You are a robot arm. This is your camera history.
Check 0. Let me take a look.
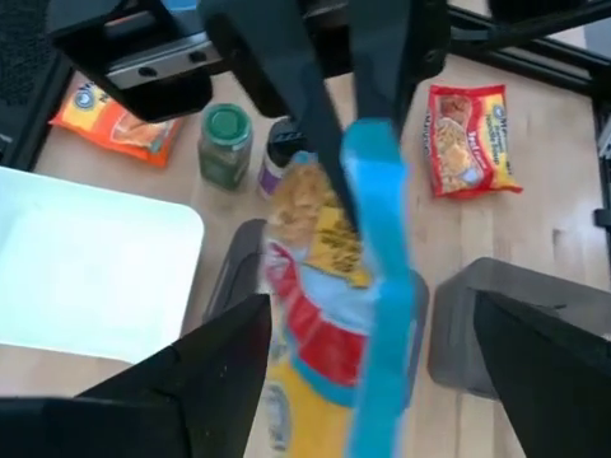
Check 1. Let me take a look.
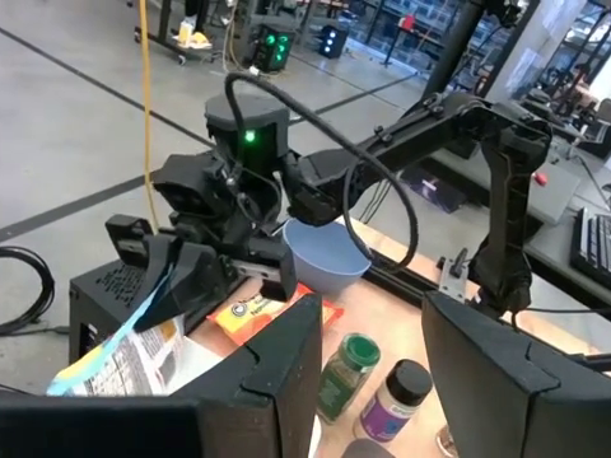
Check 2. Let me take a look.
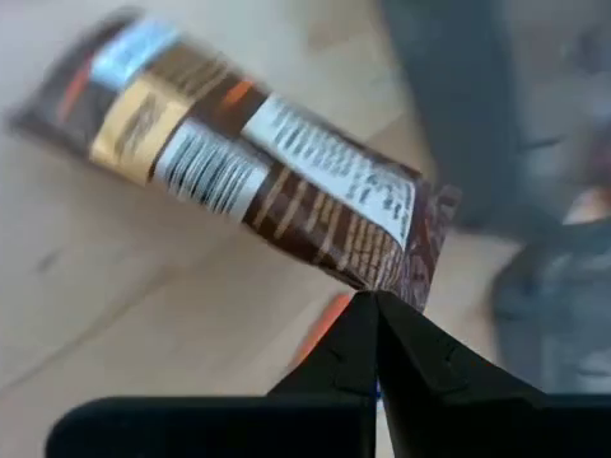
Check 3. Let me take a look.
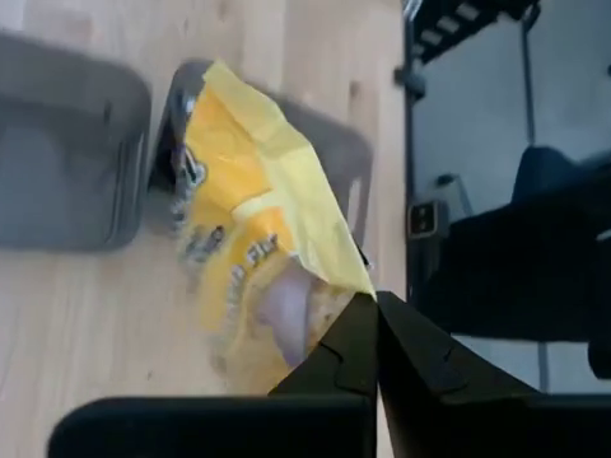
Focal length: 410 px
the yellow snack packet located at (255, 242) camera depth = 0.12 m.
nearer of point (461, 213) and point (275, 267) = Point (275, 267).
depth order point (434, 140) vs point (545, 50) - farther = Point (545, 50).
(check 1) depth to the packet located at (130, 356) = 0.31 m.
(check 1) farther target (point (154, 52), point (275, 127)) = Point (154, 52).
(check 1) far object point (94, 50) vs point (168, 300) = Point (94, 50).
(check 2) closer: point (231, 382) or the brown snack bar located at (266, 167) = The brown snack bar located at (266, 167).
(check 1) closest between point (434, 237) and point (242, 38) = Point (434, 237).
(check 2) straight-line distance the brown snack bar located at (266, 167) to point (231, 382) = 0.09 m.
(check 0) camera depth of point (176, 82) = 0.18 m.
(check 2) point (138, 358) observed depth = 0.14 m.
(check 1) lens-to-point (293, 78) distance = 4.38 m.
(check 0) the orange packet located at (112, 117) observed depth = 0.44 m.
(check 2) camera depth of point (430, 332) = 0.08 m.
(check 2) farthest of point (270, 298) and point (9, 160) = Point (270, 298).
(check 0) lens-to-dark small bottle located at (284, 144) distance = 0.38 m.
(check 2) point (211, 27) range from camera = 0.15 m.
